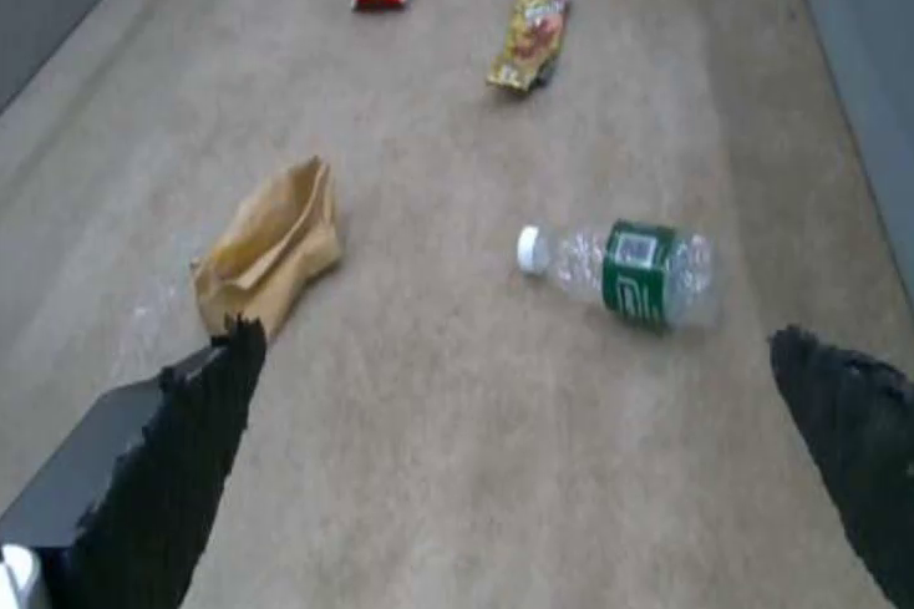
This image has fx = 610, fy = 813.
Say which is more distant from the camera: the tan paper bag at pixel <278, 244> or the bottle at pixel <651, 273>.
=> The farther one is the tan paper bag.
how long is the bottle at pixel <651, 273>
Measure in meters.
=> Around 0.179 meters, longest side.
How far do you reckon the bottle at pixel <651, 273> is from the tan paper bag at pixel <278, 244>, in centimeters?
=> 36.3 centimeters
